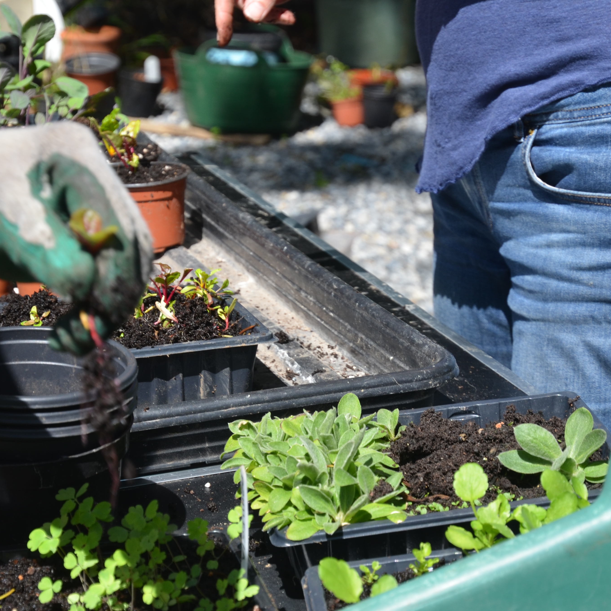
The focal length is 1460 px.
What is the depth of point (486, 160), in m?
1.331
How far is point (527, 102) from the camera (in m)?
1.262
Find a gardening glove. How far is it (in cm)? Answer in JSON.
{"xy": [12, 212], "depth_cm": 88.6}
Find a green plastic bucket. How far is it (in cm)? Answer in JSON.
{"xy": [243, 90], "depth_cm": 403.3}
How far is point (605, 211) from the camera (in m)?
1.276
